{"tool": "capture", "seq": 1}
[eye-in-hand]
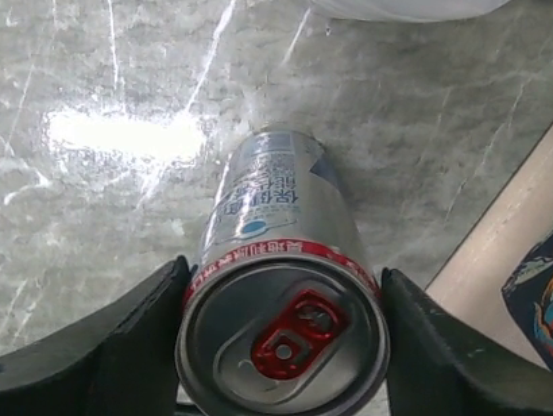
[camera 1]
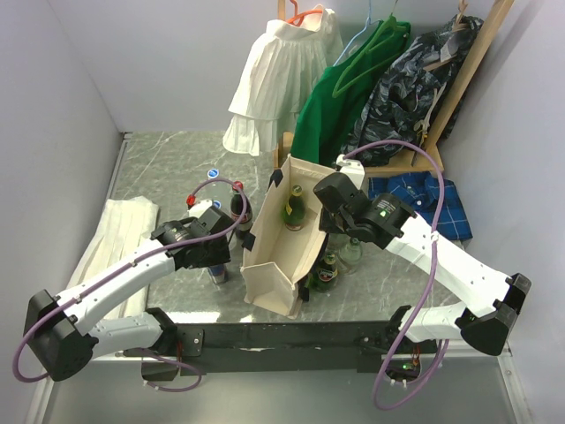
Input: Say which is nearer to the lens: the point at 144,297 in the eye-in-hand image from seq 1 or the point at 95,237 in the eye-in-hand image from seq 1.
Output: point at 144,297 in the eye-in-hand image from seq 1
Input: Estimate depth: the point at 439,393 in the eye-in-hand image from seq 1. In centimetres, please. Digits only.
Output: 8.0
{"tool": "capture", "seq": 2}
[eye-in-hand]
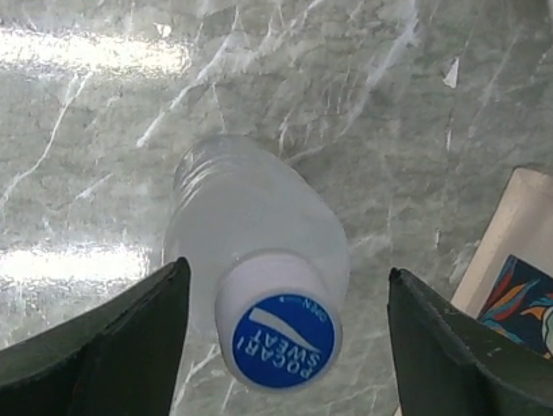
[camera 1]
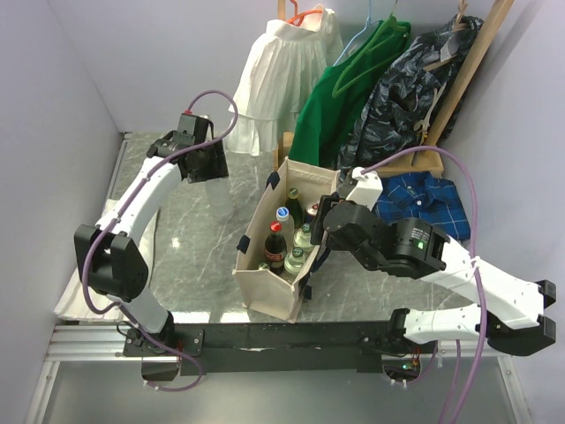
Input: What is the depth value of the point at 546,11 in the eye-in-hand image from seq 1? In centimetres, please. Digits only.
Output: 22.3
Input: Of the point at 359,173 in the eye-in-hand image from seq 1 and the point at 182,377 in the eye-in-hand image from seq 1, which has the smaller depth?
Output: point at 182,377 in the eye-in-hand image from seq 1
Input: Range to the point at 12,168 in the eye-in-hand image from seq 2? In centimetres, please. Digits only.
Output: 30.5
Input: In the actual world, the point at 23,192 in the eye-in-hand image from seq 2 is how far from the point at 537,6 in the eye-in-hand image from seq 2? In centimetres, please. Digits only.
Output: 33.4
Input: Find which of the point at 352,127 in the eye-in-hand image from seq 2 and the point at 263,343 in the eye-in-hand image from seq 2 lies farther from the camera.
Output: point at 352,127 in the eye-in-hand image from seq 2
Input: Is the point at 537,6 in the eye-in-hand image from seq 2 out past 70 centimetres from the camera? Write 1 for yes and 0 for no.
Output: 0
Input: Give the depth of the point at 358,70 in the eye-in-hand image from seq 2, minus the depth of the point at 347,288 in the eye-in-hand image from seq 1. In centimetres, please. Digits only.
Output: 19.8
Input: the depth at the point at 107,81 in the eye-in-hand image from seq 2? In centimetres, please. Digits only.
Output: 30.2
